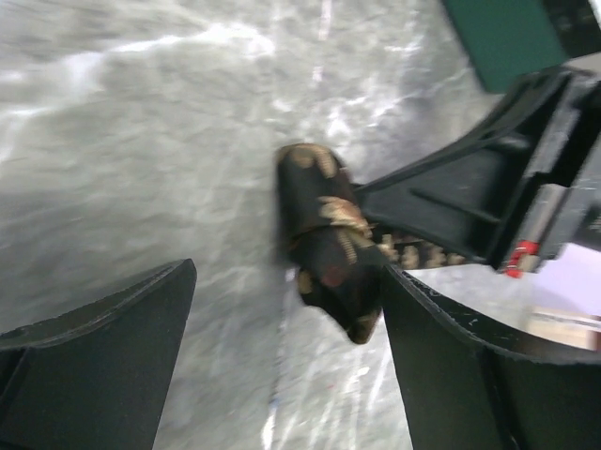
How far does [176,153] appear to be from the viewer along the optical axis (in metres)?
0.147

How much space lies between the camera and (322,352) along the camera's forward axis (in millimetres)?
222

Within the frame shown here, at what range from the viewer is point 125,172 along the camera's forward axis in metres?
0.133

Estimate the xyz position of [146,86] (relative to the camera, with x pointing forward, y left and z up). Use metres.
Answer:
(0.137, 0.057, 0.053)

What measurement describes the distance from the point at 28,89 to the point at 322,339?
18.3cm

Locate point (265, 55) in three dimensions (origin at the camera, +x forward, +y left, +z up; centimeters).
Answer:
(17.7, 1.6, 8.3)

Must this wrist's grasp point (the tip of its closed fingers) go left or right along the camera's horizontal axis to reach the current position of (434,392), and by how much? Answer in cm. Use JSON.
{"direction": "right", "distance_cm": 3.8}

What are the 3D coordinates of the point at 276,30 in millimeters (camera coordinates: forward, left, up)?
(181, 11, 98)

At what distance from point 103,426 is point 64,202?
0.073m

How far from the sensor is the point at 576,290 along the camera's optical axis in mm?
622

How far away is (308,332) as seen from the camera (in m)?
0.212

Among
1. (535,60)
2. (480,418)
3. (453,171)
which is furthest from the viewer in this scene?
(535,60)

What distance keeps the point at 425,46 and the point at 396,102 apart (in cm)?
7.0

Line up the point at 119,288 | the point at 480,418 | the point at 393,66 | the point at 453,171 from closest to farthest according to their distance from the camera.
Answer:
the point at 480,418 < the point at 119,288 < the point at 453,171 < the point at 393,66

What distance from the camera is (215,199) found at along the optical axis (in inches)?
6.37

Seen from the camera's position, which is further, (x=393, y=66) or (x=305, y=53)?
(x=393, y=66)

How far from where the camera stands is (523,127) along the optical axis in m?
0.179

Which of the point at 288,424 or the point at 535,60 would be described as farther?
the point at 535,60

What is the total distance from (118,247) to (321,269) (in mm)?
77

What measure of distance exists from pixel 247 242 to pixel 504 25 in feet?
0.961

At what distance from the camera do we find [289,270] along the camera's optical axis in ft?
0.648

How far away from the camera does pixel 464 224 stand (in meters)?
0.200

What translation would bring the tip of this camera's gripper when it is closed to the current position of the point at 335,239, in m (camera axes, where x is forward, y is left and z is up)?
(0.005, -0.021, 0.013)

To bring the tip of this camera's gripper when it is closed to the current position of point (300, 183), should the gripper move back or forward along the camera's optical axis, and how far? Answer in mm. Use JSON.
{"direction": "forward", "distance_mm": 19}

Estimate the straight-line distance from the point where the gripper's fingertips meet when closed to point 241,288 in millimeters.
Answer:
35

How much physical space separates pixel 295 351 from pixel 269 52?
0.515ft

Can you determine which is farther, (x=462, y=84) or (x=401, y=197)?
(x=462, y=84)
